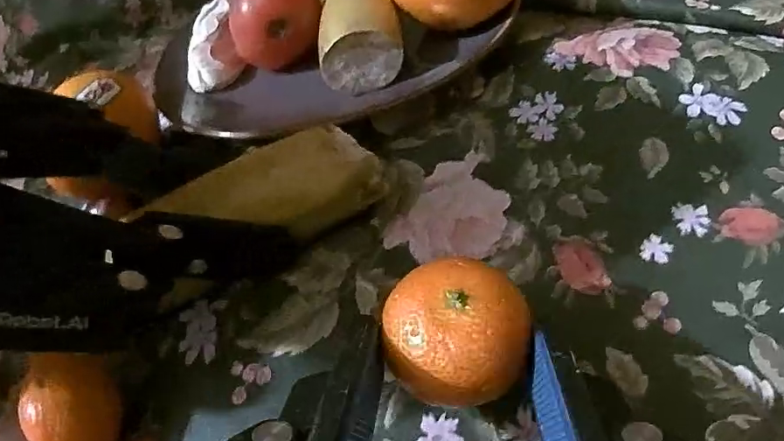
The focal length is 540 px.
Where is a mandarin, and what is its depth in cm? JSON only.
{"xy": [454, 319], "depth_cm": 10.4}
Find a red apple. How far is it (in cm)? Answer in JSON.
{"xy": [274, 8], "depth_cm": 22.9}
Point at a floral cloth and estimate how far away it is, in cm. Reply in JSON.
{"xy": [720, 170], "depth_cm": 18.1}
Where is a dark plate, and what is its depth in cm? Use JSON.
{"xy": [264, 102], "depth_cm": 23.7}
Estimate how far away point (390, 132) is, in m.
0.22
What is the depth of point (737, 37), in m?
0.23
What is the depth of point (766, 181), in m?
0.17
